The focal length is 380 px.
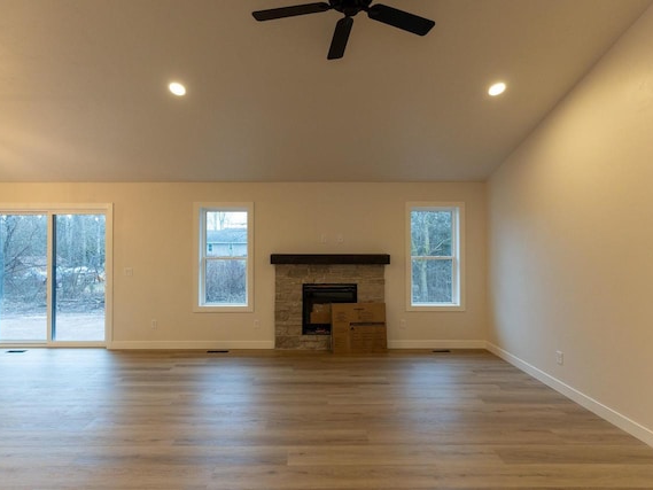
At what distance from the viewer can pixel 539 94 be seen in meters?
3.64

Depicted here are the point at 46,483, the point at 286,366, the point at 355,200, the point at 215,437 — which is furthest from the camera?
the point at 355,200

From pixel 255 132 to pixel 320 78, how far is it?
40.9 inches

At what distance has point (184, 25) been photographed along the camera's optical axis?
2.91 meters

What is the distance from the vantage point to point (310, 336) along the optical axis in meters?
5.22

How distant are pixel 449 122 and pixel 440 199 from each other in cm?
149

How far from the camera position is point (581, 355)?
134 inches

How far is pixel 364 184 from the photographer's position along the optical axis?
530 cm

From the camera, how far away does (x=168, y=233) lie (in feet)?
17.0

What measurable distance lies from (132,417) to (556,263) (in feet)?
13.3

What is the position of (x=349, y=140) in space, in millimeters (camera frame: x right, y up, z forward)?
(257, 1190, 4341)

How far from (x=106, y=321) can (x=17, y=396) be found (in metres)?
1.74

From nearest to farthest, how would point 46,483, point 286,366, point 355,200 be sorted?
1. point 46,483
2. point 286,366
3. point 355,200

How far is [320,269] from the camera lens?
5281 mm

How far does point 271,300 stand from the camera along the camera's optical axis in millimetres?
5259

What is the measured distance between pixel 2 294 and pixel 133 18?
4.60 meters

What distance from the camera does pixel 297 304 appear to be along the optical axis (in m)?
5.24

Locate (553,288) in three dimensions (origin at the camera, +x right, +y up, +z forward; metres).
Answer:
(2.22, -0.43, 3.79)

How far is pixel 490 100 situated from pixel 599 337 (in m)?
2.34

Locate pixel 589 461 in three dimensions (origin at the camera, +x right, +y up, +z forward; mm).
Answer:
(1665, -1377, 2457)

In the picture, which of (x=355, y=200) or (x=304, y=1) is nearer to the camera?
(x=304, y=1)

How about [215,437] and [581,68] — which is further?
[581,68]

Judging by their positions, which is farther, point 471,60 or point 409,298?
point 409,298
